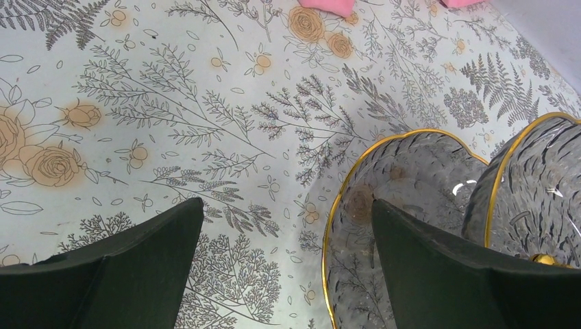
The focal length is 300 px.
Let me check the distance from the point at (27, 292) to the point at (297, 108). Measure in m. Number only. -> 0.236
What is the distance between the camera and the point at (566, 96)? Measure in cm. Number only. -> 44.9
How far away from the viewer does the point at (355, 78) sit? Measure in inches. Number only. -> 11.8
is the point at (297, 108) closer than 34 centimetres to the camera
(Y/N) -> Y
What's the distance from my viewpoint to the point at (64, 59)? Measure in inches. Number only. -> 8.1
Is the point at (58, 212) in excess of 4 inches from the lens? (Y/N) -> Y
